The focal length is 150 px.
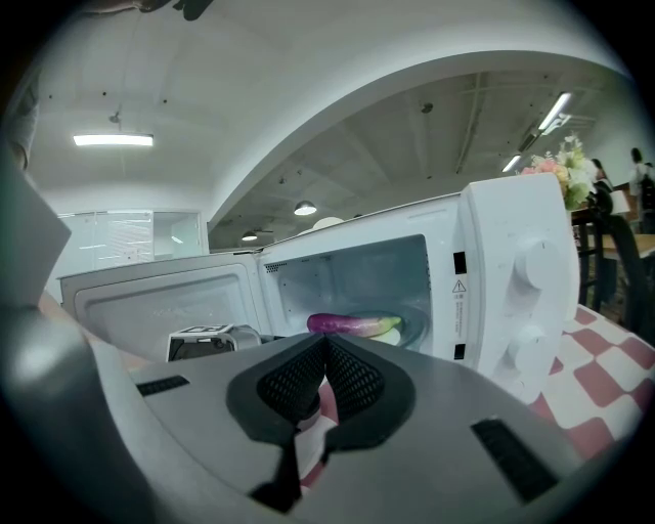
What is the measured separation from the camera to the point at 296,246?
0.239 m

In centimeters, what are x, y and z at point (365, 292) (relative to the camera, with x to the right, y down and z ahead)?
(10.9, 10.0, 45.7)

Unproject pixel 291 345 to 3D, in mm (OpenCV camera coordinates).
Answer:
(-23, 51, 84)

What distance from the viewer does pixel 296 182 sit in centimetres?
354.2

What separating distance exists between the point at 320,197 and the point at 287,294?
14.678ft

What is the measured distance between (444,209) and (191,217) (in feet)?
12.048

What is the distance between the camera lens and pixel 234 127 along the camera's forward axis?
1804 millimetres

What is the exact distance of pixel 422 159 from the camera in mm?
3081

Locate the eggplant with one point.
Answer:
[352, 323]

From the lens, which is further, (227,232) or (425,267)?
(227,232)

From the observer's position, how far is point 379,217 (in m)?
0.167

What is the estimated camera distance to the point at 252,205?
401.9 centimetres

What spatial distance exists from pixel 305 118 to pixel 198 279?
151.9 cm

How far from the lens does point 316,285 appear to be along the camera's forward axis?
0.456 meters

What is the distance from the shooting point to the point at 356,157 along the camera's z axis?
3.039 m

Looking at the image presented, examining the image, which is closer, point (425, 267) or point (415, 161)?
point (425, 267)

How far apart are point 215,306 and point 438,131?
3983 millimetres

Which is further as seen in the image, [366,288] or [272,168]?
[272,168]
